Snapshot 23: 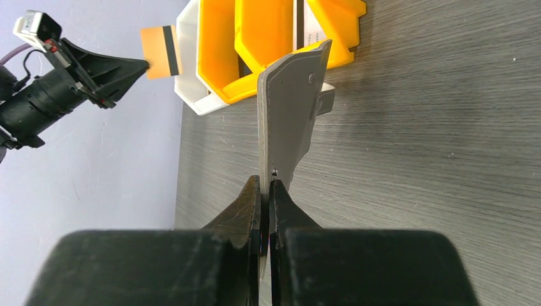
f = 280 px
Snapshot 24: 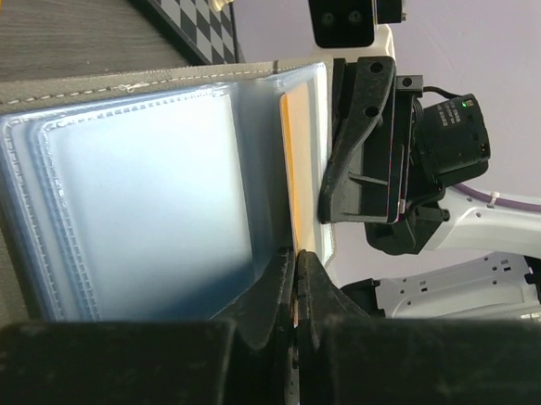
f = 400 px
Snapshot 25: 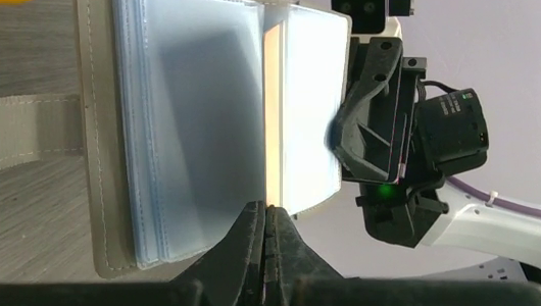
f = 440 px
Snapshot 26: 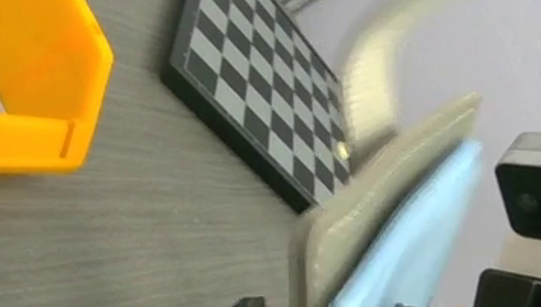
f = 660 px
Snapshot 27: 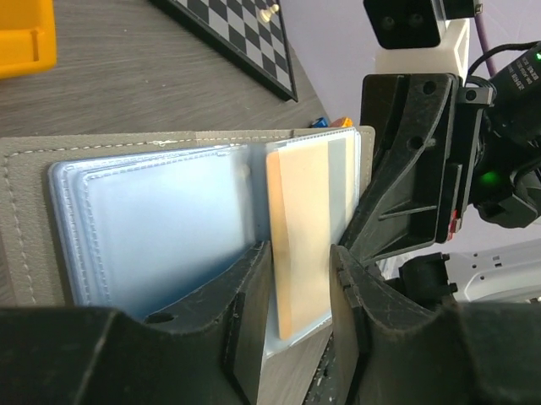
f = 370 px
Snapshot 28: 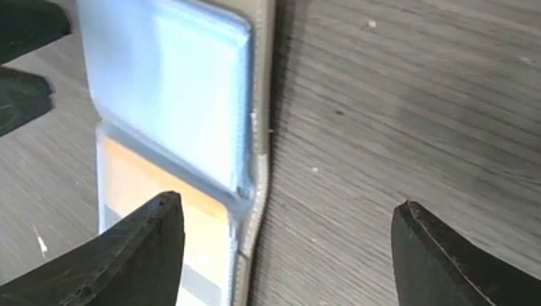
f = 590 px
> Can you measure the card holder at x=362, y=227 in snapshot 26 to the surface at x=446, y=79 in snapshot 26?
0.771 m.
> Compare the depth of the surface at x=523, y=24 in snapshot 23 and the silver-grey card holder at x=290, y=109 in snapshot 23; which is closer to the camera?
The silver-grey card holder at x=290, y=109 in snapshot 23.
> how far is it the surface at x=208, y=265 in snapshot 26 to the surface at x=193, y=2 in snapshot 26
0.267 m.
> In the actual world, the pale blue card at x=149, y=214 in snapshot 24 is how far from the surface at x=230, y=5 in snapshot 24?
0.674 m.
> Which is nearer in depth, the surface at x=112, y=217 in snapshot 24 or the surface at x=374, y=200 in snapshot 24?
The surface at x=112, y=217 in snapshot 24.
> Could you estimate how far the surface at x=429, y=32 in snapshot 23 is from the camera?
0.220 m.
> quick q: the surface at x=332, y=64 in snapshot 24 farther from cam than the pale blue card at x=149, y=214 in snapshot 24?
Yes.
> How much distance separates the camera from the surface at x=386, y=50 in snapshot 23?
0.250 m.
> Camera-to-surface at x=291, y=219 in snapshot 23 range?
0.088 m.
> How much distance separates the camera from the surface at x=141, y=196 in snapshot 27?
0.109 m.
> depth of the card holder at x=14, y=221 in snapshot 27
0.094 m.
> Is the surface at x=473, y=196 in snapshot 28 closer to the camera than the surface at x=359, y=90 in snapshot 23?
Yes.
